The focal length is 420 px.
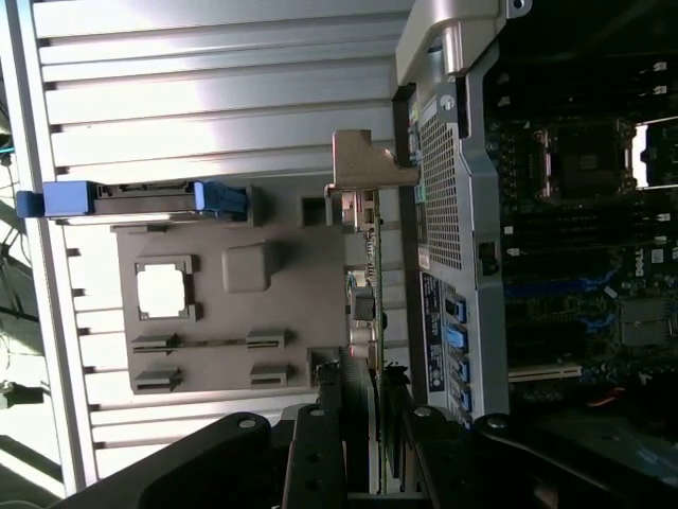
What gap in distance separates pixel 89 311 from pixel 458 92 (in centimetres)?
39.3

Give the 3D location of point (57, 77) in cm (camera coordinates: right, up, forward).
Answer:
(-27.0, 17.5, 39.7)

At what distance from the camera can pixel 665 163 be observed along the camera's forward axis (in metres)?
0.392

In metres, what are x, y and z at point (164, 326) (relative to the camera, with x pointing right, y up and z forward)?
(-0.169, -0.065, 0.406)

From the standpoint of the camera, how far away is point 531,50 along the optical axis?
1.181ft

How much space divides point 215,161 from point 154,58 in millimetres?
113

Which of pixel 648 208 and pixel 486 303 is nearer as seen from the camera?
pixel 486 303

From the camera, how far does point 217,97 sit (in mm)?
400

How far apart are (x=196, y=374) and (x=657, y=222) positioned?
1.541ft

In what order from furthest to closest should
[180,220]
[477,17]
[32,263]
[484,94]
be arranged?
[32,263] → [484,94] → [180,220] → [477,17]

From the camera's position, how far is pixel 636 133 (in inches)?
15.03

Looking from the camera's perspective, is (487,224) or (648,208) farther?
(648,208)

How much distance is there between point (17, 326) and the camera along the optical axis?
1.266 metres

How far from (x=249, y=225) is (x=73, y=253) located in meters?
0.193

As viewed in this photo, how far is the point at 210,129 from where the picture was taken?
1.321ft

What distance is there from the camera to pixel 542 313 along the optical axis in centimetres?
40.3

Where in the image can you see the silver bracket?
[360, 159]

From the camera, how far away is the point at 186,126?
15.83 inches
